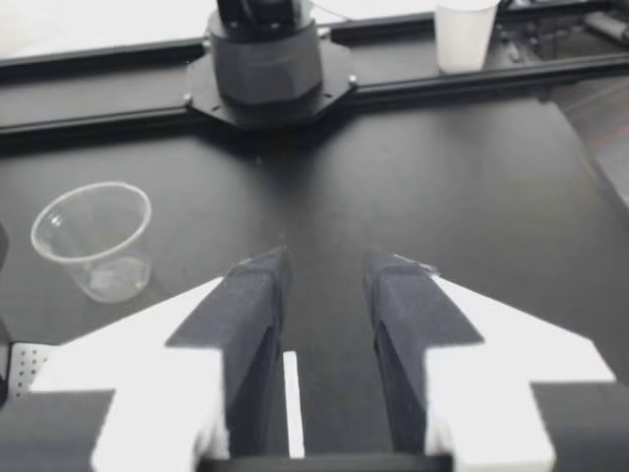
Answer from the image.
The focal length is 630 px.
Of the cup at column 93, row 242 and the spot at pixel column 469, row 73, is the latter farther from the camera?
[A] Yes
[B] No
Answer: [A]
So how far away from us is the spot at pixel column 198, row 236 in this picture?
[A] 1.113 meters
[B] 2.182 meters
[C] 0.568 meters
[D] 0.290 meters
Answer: [C]
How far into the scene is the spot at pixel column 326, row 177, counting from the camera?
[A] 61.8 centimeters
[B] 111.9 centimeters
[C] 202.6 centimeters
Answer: [A]
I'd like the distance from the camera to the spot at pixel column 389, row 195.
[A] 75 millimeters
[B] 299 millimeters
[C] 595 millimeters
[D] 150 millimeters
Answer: [C]
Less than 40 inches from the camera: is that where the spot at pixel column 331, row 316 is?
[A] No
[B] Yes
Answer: [B]
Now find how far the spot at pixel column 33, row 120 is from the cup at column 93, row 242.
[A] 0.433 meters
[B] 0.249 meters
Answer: [B]
